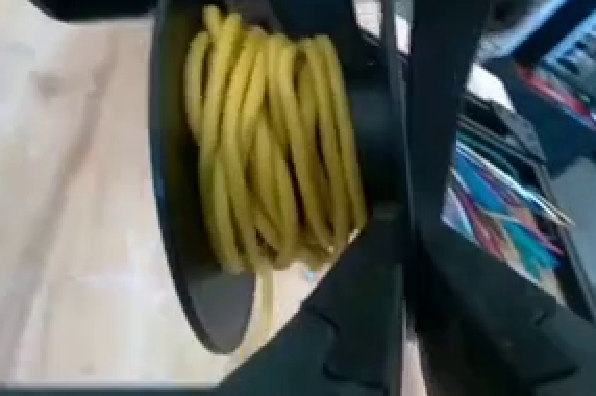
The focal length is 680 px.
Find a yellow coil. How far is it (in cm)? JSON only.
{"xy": [267, 99], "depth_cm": 12.9}
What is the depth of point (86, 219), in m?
0.324
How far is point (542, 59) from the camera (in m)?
2.463
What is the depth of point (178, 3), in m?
0.133
